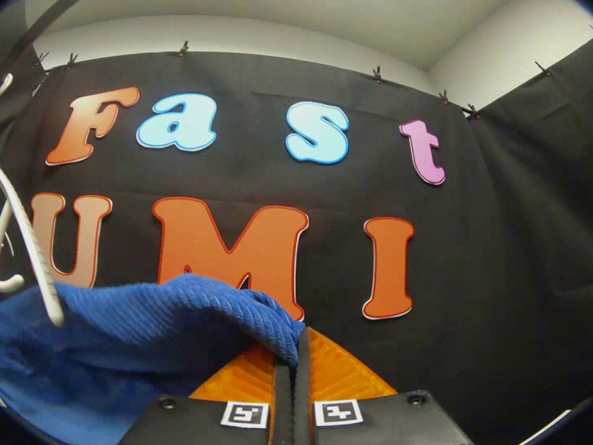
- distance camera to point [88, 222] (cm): 54.0
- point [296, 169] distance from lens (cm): 68.5
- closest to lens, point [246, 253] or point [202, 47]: point [246, 253]
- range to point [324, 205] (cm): 67.2
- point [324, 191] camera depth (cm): 68.3
